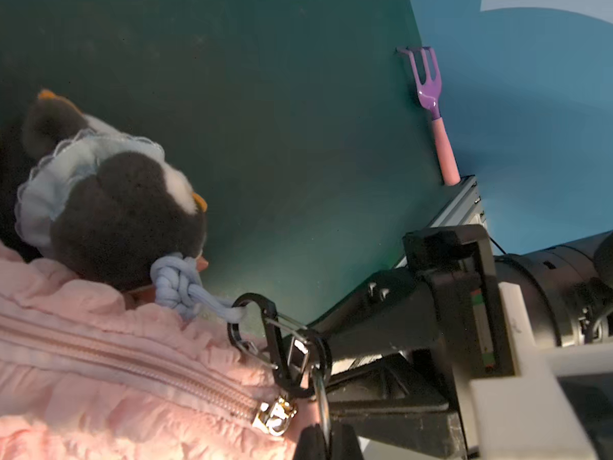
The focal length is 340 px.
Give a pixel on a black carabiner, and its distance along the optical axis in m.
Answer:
[276, 350], 0.139 m

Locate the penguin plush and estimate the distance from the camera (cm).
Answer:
(125, 232), 17.3 cm

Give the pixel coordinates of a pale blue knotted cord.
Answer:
(174, 276)

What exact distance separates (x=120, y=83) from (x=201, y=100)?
0.056 metres

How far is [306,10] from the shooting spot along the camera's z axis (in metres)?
0.364

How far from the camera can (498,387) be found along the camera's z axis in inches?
3.29

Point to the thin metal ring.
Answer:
(323,398)

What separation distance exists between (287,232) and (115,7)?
0.660ft

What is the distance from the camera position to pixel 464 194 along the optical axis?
0.577 meters

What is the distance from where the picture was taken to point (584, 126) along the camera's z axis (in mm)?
497

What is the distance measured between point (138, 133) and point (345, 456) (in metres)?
0.240

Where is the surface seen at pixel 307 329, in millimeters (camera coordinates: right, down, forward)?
(1, 38, 138)

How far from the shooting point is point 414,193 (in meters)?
0.488

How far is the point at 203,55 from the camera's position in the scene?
285 millimetres

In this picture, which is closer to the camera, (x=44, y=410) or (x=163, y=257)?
(x=44, y=410)

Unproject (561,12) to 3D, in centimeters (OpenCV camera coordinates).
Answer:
(35.7, -28.5, 45.6)

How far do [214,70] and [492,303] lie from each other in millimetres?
265

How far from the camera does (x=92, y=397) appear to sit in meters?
0.123

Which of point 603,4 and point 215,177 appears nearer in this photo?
point 215,177

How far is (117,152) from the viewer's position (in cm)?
17.0

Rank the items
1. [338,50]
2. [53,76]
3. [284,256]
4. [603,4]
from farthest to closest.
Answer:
[603,4], [338,50], [284,256], [53,76]

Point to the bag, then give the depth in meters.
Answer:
(7, 382), 0.118 meters
